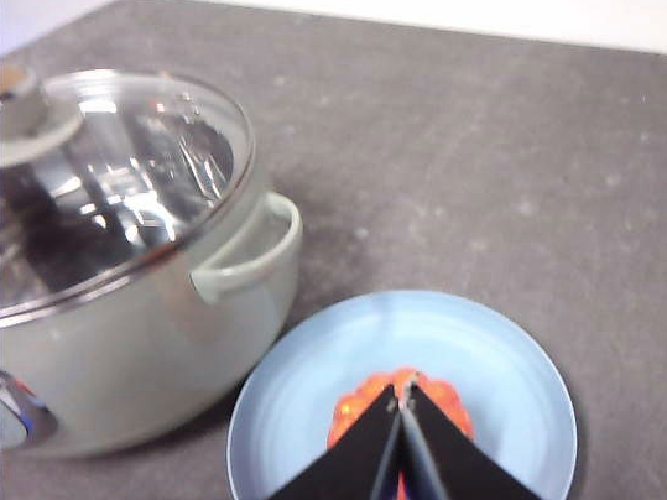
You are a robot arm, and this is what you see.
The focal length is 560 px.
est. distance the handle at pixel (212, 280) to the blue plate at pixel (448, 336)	17 centimetres
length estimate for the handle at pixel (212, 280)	7 centimetres
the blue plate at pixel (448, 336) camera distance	39 centimetres
